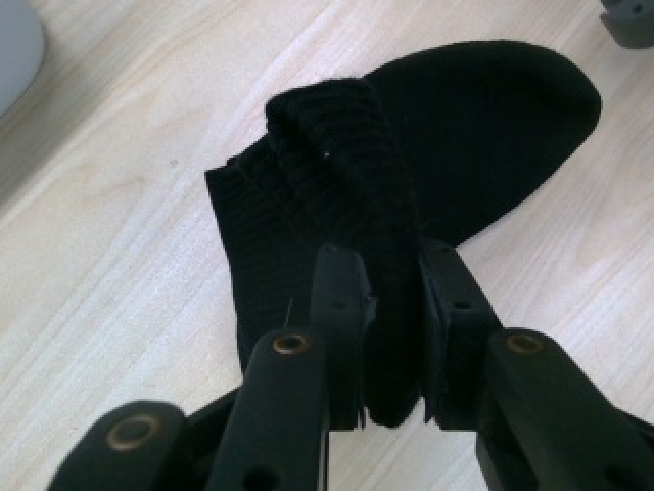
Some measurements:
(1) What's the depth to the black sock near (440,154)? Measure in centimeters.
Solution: 18.4 cm
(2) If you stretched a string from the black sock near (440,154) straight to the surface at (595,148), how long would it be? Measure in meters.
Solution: 0.076 m
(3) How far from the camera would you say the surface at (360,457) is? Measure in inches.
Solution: 7.3 in
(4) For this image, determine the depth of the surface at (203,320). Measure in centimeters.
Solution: 18.5 cm
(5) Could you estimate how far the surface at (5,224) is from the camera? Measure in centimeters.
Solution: 18.2 cm
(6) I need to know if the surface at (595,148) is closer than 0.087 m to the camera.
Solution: no
